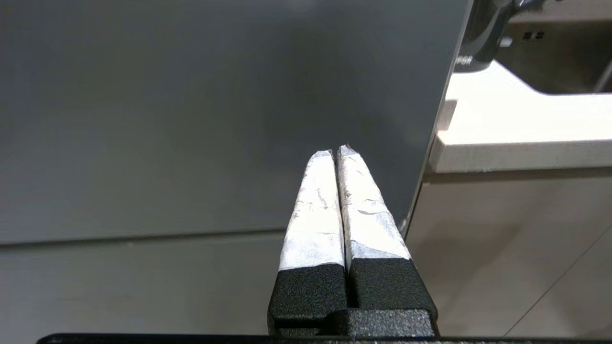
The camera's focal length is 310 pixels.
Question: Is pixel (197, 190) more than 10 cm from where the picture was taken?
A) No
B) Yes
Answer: B)

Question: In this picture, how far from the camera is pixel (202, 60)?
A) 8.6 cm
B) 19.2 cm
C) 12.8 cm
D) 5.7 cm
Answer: B)

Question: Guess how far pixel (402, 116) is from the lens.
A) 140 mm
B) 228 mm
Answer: B)

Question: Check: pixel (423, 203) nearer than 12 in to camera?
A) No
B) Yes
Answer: A)

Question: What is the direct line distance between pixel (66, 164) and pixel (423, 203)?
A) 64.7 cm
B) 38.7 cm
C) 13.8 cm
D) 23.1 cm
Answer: B)

